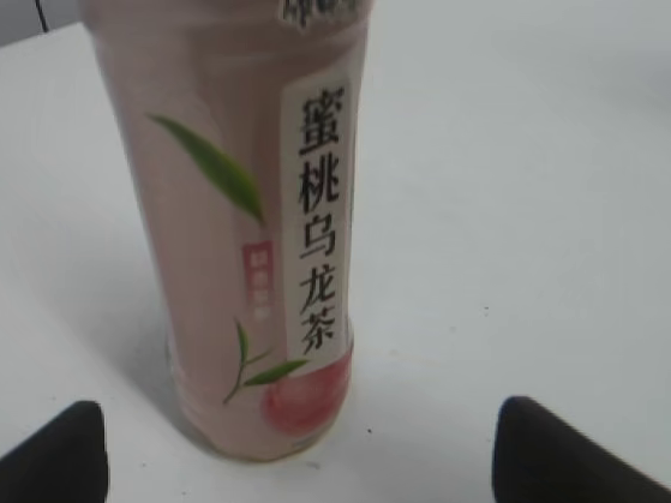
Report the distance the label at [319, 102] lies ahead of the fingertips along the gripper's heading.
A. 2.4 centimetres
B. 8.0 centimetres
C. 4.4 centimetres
A
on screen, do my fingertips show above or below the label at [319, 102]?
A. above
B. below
B
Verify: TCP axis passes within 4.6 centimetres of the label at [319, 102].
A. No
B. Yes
A
